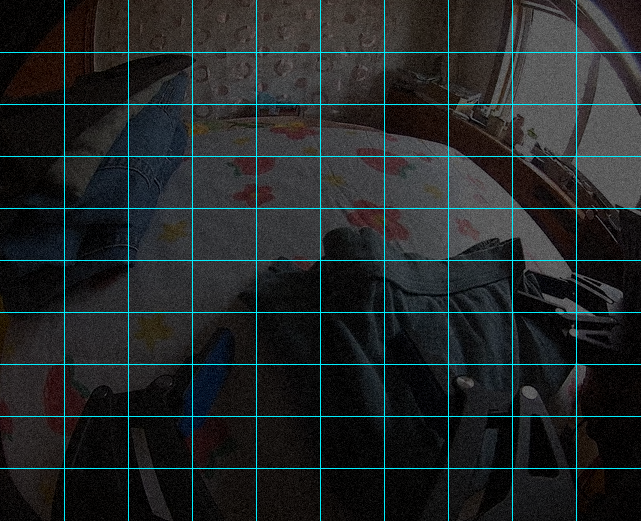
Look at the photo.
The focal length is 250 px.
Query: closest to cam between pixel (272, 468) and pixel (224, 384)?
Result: pixel (272, 468)
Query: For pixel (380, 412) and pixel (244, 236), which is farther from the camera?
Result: Pixel (244, 236) is the more distant one.
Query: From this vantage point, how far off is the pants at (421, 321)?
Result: 0.111 m or so.
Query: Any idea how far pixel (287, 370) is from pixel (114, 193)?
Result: Roughly 0.138 m in a straight line.
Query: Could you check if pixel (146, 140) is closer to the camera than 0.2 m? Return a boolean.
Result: True
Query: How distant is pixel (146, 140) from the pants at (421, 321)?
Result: It's about 0.200 m.
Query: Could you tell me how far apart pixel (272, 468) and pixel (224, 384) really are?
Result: ~0.046 m
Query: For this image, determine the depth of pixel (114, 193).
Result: Around 0.103 m.
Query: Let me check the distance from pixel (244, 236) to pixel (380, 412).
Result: The distance is about 0.134 m.
